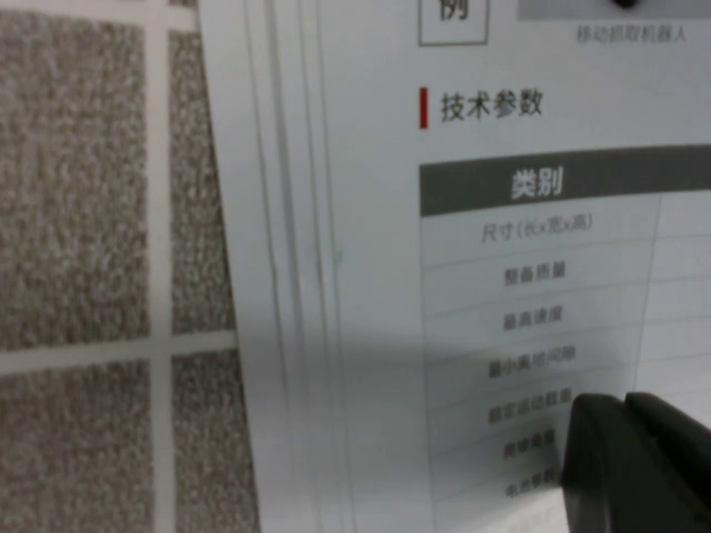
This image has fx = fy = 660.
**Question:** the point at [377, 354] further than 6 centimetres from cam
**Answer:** yep

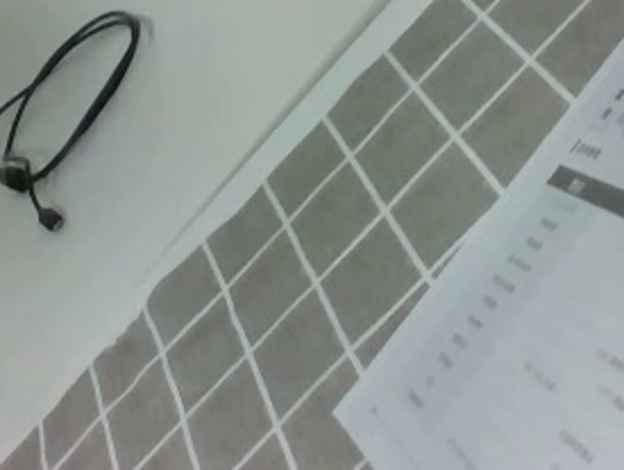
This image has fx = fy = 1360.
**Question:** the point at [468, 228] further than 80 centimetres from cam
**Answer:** nope

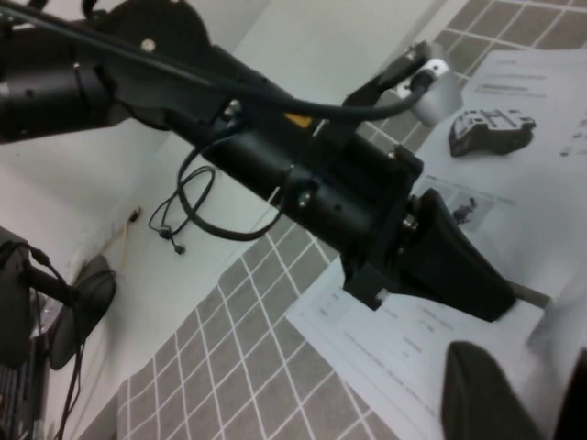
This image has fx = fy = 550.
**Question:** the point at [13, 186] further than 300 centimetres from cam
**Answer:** nope

